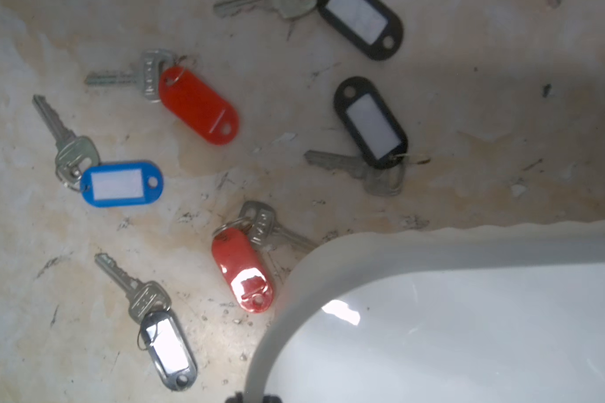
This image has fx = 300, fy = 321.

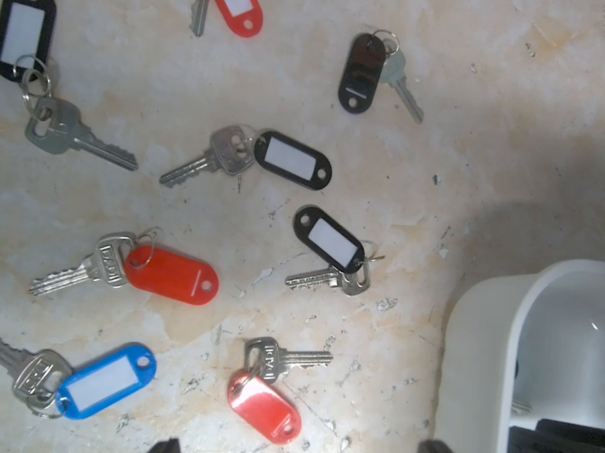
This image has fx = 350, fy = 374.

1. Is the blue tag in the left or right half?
left
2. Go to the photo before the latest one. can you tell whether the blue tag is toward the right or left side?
left
